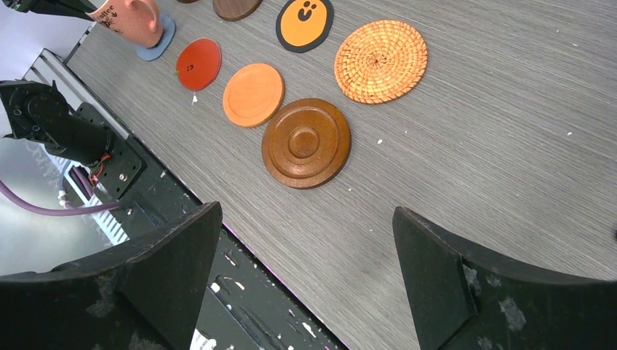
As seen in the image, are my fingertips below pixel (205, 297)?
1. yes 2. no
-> 2. no
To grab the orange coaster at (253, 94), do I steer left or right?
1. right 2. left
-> 2. left
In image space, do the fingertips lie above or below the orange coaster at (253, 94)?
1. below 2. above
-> 1. below
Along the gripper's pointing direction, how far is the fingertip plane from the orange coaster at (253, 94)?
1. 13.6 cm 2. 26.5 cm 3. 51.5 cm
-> 2. 26.5 cm
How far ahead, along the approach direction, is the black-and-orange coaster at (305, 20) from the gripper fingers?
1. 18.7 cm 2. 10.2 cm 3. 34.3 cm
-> 3. 34.3 cm
